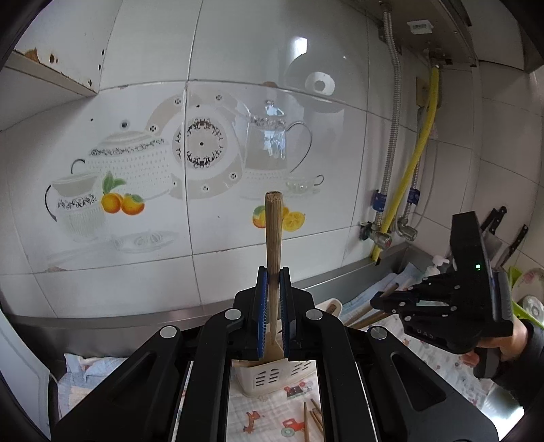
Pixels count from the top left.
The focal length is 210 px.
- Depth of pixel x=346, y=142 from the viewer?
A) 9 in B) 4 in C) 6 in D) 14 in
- D
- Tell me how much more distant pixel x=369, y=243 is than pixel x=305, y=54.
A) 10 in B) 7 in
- A
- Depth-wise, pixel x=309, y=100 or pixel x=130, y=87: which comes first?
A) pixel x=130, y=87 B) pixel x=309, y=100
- A
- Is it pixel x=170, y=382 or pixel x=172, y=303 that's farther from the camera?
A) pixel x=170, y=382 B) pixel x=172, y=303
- B
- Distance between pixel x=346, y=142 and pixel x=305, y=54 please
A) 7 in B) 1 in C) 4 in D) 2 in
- A
